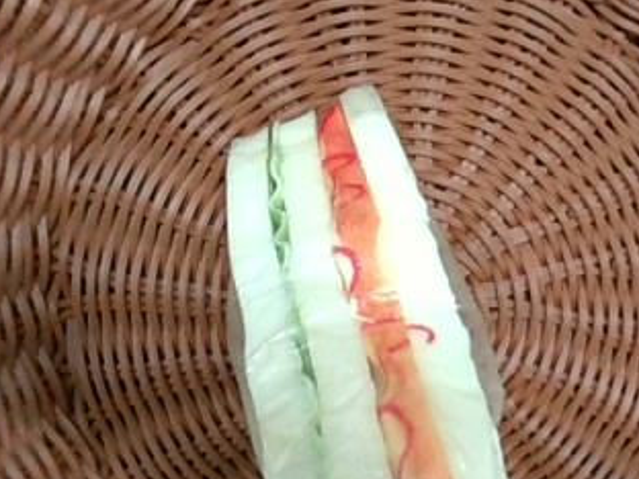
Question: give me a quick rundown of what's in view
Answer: A clear-wrapped sandwich, possibly a toy one, with white bread layers is seen from above, running off the bottom of the frame. It has a wavy green layer and an orange-red layer with thin red curls. Brown woven wicker fills the rest of the view.

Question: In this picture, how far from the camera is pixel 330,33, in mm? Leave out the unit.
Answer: 250

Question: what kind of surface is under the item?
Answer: Brown woven wicker

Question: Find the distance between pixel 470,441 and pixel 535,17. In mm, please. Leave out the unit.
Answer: 145

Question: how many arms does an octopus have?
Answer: An octopus has eight arms.

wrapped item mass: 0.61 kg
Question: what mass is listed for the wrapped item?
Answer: The listed mass is 0.61 kg.

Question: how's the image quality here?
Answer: A bit soft, with overexposed whites

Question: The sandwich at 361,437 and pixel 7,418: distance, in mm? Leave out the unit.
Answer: 132

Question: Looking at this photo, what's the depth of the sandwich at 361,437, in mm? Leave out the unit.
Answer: 160

